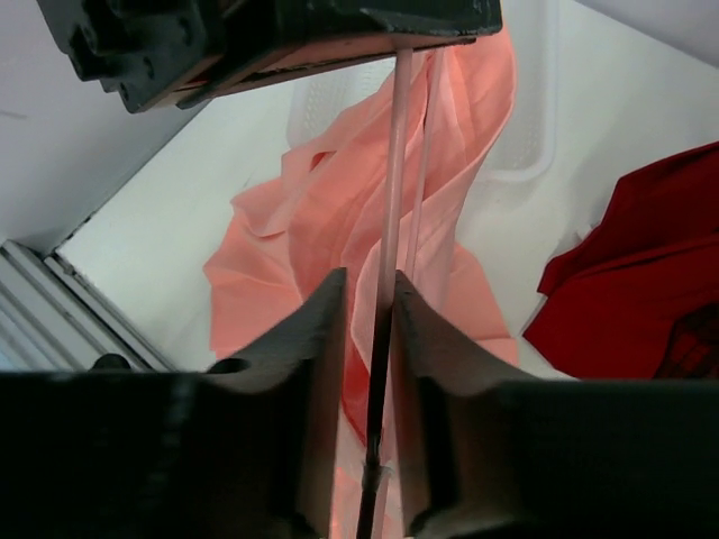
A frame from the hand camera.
I'm trying to figure out how much farther back the spot at pixel (x=128, y=247) is than the spot at pixel (x=24, y=104). Any idea? Tell me briefly. Answer: Around 4.1 inches deeper.
Compare the spot at pixel (x=183, y=254) with the spot at pixel (x=667, y=317): which one is closer to the camera? Tell me briefly. Answer: Closer: the spot at pixel (x=667, y=317)
How far away from the viewer does the spot at pixel (x=29, y=280) sit? Tell me briefly. Answer: About 20.8 inches.
dist the spot at pixel (x=24, y=104) to the spot at pixel (x=128, y=247)? Answer in a sentence. Answer: They're about 7.1 inches apart.
Depth reading at the spot at pixel (x=458, y=247)? Answer in a sentence. Answer: I'd estimate 20.1 inches.
Camera distance of the spot at pixel (x=63, y=344)? Answer in a sentence. Answer: I'd estimate 19.5 inches.
